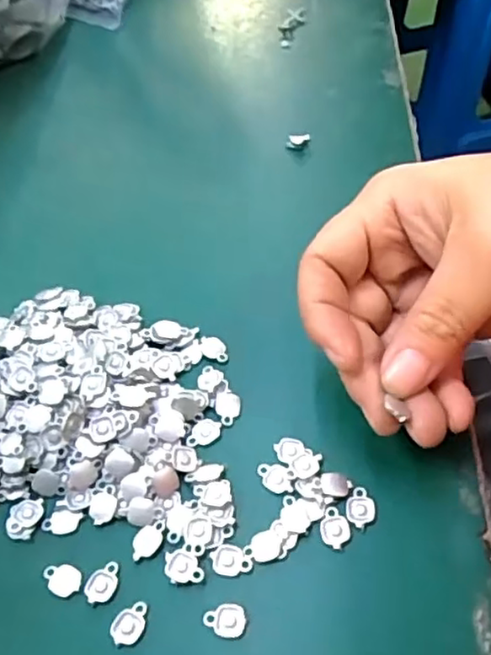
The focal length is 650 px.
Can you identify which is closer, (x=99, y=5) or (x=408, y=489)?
(x=408, y=489)

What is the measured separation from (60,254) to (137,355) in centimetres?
8.9

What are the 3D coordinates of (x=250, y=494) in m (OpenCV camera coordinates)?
(0.002, 0.059, 0.231)

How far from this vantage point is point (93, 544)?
8.88 inches

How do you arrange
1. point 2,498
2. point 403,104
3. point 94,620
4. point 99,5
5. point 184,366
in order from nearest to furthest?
point 94,620 < point 2,498 < point 184,366 < point 403,104 < point 99,5

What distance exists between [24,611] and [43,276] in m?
0.158

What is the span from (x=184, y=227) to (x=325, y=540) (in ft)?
0.586

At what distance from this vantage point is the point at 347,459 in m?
0.237

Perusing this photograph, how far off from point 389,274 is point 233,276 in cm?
9.8

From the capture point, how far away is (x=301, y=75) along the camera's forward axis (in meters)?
0.388

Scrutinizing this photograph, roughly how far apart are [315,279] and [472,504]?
0.313ft

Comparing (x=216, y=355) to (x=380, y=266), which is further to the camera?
(x=216, y=355)

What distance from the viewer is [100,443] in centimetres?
23.9

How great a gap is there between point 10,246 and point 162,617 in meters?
0.199

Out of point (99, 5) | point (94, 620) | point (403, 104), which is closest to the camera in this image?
point (94, 620)

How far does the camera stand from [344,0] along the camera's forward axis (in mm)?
426

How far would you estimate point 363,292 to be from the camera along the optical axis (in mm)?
236

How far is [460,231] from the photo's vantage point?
0.696 feet

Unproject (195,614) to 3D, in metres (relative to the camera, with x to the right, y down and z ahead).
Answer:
(-0.016, 0.093, 0.209)

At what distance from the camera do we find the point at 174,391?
25.9cm

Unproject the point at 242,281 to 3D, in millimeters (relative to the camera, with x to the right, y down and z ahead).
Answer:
(-1, -21, 308)

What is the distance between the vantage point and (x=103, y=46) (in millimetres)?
427

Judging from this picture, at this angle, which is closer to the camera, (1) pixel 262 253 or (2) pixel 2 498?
(2) pixel 2 498
